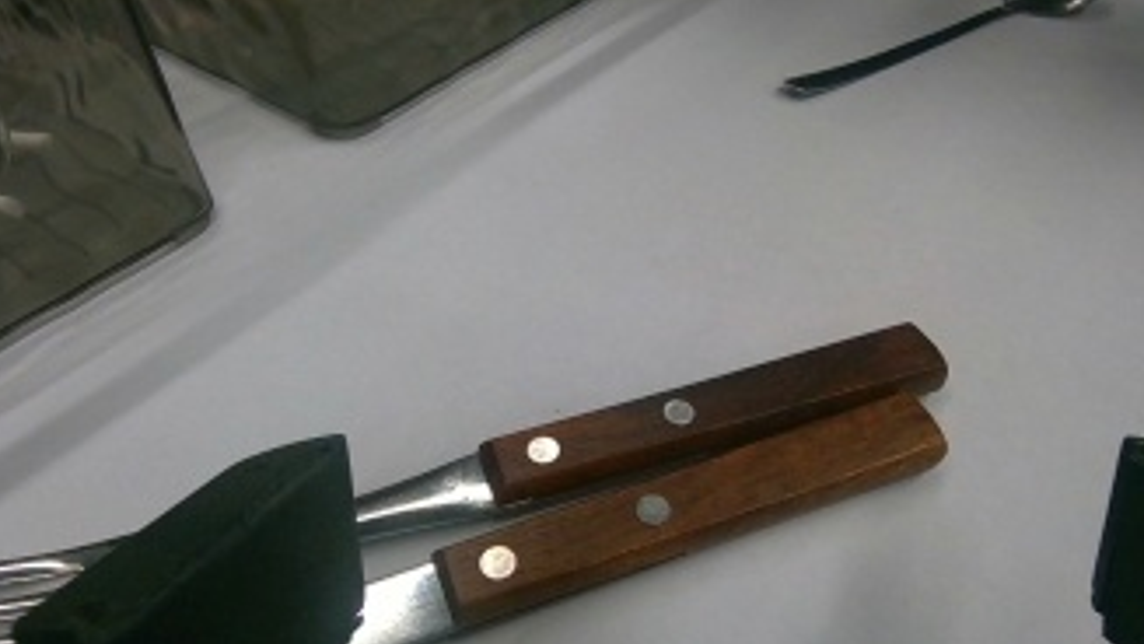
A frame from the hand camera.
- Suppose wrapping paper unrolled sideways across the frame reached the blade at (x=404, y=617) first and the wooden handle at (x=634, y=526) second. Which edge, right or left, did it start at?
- left
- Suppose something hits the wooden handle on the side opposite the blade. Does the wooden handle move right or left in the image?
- left
